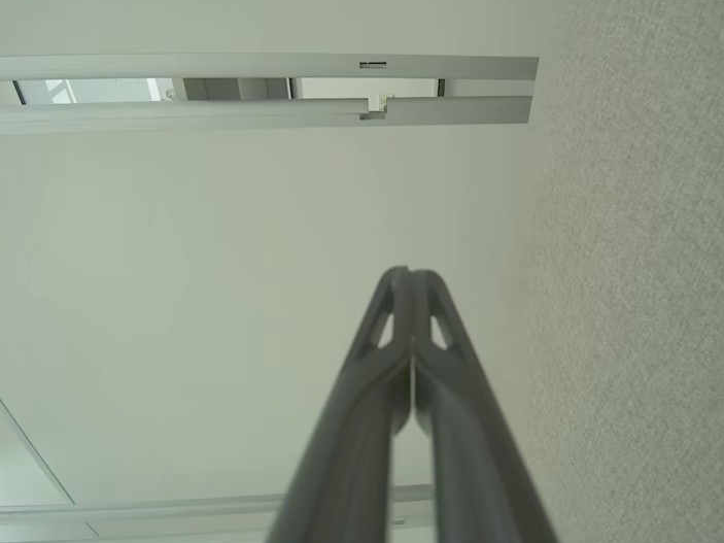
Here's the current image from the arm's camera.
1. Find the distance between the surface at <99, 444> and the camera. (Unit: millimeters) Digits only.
1120
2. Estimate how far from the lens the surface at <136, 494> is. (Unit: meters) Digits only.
1.233
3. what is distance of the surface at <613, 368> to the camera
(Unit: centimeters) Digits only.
25.3
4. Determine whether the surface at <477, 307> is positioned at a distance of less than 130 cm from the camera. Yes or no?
Yes.
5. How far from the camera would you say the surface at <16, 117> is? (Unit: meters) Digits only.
0.690
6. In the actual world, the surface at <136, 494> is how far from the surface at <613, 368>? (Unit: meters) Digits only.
1.263
